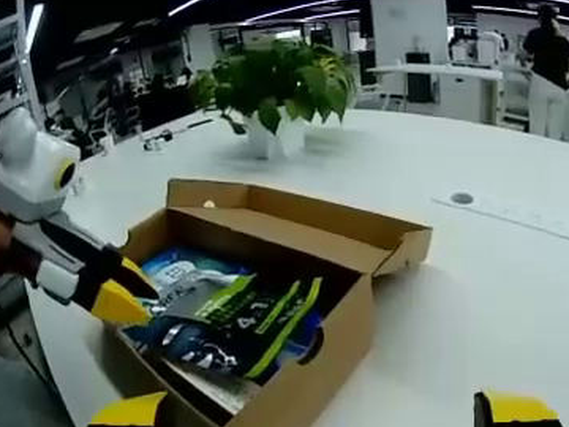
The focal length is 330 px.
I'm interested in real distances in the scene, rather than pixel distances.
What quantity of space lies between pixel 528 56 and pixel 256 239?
9.262ft

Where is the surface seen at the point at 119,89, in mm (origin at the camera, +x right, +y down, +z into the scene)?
(-3164, -2413, 5493)

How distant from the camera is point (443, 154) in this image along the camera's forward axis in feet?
2.251

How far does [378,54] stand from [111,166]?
5.353m

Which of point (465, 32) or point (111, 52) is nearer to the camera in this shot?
point (465, 32)

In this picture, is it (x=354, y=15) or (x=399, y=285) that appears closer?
(x=399, y=285)

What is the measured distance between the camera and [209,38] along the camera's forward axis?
6083 millimetres

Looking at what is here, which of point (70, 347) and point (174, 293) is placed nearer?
point (174, 293)

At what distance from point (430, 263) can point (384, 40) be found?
5780 mm

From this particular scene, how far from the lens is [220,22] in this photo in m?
6.031

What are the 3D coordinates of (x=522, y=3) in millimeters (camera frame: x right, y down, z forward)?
(4102, -4061, 4021)

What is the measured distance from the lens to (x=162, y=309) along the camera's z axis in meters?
0.282

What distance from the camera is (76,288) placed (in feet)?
0.696

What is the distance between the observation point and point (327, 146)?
32.90 inches

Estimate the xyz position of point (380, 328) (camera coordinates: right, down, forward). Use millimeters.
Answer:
(91, 110, 298)

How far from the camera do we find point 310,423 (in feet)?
0.707

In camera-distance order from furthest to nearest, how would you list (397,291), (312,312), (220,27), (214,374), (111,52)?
1. (220,27)
2. (111,52)
3. (397,291)
4. (312,312)
5. (214,374)

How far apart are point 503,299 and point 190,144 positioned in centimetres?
107.3

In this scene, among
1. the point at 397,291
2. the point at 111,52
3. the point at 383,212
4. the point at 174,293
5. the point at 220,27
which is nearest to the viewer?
the point at 174,293

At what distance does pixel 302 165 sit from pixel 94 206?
1.812ft

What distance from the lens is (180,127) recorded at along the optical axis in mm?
1522

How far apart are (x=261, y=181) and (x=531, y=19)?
259.97 inches

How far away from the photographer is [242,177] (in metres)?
0.728
